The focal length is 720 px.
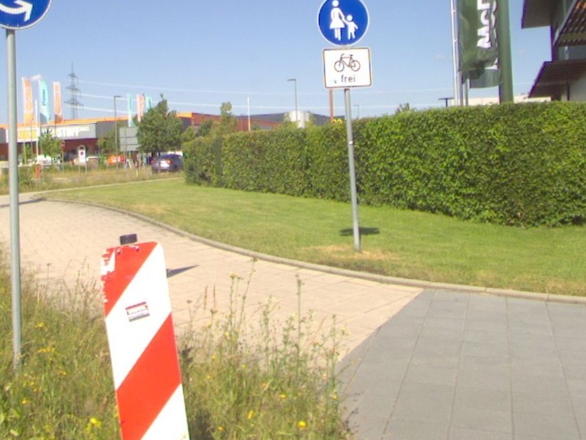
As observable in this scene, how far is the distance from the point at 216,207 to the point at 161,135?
30964 mm

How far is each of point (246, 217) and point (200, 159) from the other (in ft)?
36.1

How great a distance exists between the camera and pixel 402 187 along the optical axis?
42.7 ft

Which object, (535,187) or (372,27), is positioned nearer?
(372,27)

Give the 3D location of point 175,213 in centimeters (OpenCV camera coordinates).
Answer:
(-221, -12, 1338)

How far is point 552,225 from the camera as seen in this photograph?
10421mm

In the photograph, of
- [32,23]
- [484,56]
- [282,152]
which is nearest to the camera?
[32,23]

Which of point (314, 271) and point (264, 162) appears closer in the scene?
point (314, 271)

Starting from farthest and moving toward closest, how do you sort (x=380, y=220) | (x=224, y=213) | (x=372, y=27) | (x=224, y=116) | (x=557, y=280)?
(x=224, y=116) > (x=224, y=213) > (x=380, y=220) > (x=372, y=27) > (x=557, y=280)

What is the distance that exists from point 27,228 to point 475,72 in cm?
1770

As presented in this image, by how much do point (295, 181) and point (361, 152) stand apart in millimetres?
3317

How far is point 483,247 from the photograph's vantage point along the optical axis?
29.8ft

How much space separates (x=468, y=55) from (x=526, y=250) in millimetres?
14932

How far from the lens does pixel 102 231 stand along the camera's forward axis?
1146 cm

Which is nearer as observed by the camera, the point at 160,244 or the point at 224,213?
the point at 160,244

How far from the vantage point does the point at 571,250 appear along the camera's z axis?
8744mm

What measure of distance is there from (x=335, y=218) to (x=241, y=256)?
398 cm

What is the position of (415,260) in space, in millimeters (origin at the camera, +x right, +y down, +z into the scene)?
(1294, 410, 8133)

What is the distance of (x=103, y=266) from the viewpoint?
834cm

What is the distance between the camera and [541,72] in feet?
107

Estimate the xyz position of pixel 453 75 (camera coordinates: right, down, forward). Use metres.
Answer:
(4.95, -4.37, 22.96)

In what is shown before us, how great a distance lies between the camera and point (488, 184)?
36.2 feet

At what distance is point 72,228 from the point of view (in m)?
12.1
